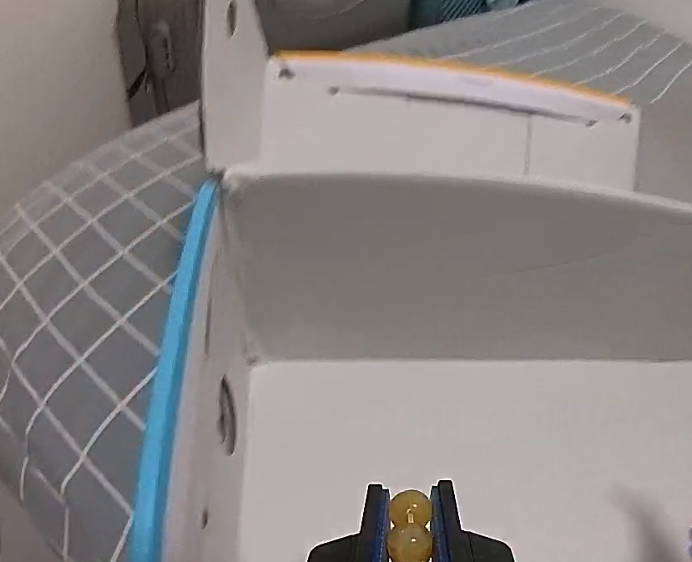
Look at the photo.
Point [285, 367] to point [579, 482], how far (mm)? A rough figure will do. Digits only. 170
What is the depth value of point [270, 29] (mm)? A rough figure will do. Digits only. 672
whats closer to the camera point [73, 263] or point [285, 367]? point [285, 367]
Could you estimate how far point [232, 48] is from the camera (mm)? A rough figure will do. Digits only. 247
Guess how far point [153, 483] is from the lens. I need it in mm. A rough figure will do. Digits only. 112
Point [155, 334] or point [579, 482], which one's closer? point [579, 482]
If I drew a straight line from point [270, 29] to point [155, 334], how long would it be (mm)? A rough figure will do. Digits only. 546
